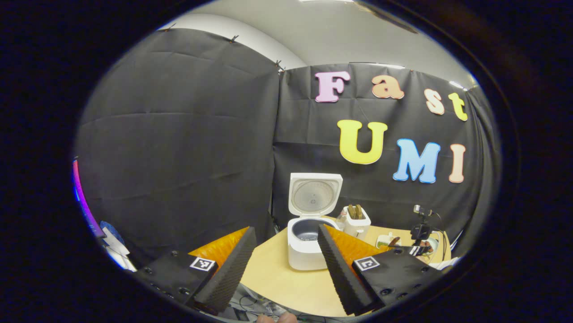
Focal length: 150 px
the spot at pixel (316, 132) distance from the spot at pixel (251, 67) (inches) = 33.3
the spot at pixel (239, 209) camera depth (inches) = 39.3
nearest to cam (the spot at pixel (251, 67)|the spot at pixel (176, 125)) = spot at pixel (176, 125)
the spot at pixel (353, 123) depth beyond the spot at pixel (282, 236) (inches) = 6.5
